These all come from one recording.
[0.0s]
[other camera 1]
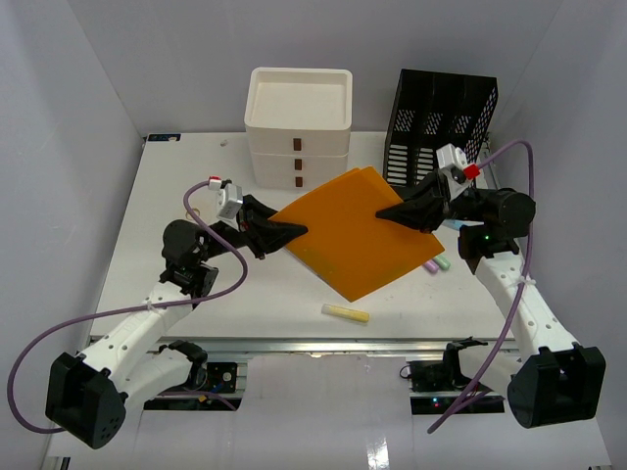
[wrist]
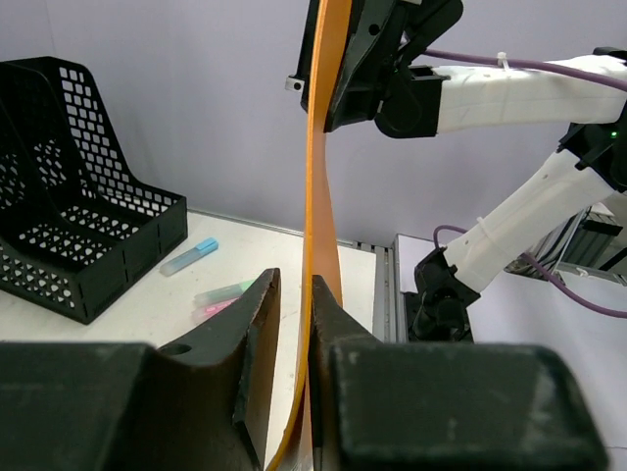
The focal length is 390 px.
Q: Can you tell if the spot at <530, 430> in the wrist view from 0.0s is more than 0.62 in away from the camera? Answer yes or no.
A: Yes.
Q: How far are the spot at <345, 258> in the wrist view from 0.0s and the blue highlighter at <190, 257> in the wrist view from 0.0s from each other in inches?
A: About 11.5 in.
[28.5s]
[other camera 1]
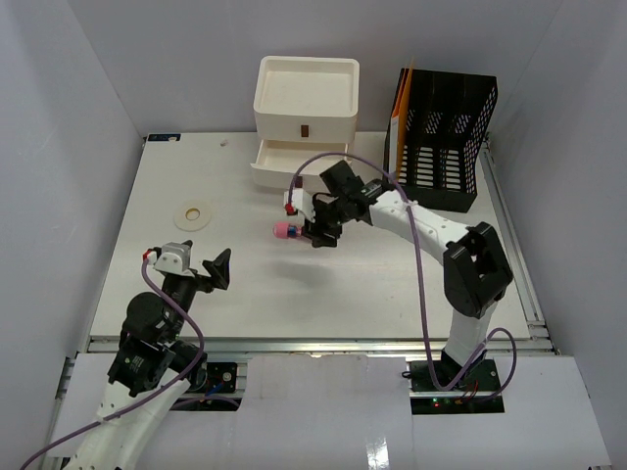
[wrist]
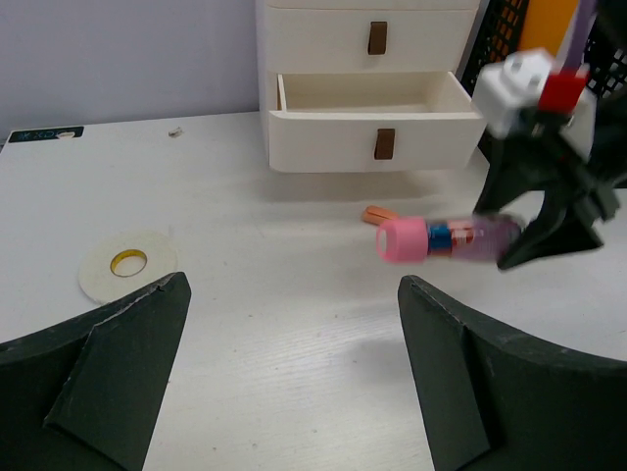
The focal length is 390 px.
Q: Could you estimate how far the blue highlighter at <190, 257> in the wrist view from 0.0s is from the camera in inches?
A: About 26.6 in.
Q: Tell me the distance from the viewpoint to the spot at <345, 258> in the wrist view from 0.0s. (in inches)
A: About 29.9 in.
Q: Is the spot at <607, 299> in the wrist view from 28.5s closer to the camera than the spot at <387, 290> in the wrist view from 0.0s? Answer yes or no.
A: Yes.
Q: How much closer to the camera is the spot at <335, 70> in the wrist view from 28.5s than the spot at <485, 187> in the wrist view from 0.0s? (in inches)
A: 10.5 in.
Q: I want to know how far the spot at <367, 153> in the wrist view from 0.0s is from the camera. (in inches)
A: About 29.9 in.
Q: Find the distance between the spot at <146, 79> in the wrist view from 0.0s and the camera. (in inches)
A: About 29.4 in.
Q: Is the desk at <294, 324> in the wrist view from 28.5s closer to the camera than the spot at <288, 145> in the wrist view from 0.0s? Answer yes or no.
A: Yes.
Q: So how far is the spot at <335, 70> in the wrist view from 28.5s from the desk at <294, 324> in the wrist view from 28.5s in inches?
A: About 12.8 in.
